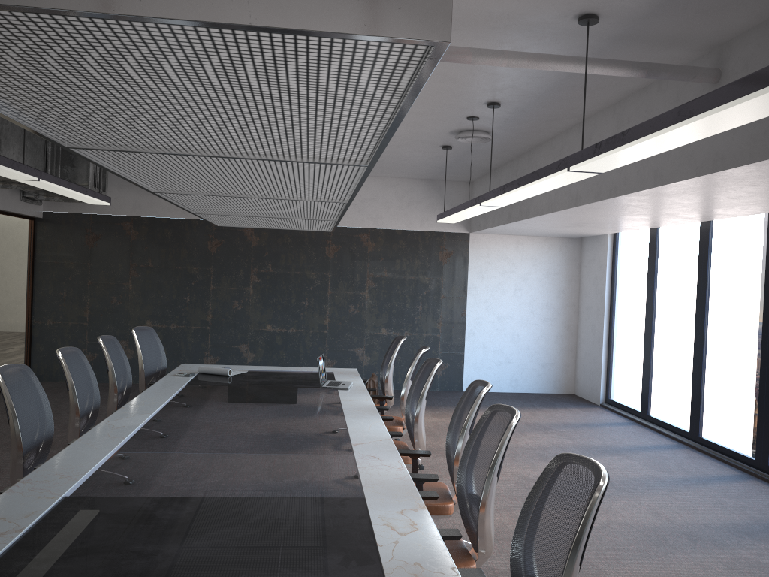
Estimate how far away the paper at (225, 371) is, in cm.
675.6
